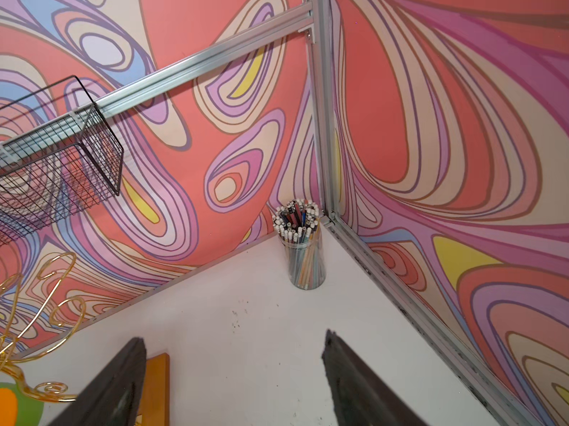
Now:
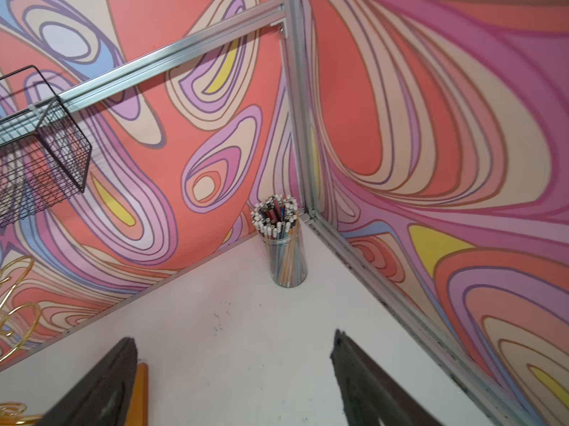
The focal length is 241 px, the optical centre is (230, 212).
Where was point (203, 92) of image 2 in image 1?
[229, 96]
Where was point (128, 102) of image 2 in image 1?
[157, 107]
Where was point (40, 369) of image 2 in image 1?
[70, 352]
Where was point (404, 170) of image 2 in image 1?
[430, 181]
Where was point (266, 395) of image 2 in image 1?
[282, 392]
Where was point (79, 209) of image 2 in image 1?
[109, 206]
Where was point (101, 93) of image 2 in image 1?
[133, 100]
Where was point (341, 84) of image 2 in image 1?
[367, 91]
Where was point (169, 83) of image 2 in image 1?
[196, 88]
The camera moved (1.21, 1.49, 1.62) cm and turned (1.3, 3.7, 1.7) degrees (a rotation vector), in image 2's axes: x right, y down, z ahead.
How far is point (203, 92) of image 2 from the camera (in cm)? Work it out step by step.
Same point in image 1: (229, 96)
Lens distortion: small, but non-square pixels can throw off triangulation
Estimated depth ≈ 48.6 cm
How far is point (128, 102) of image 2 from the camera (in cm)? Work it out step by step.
Same point in image 1: (157, 107)
Lens distortion: small, but non-square pixels can throw off triangulation
Estimated depth ≈ 45.7 cm
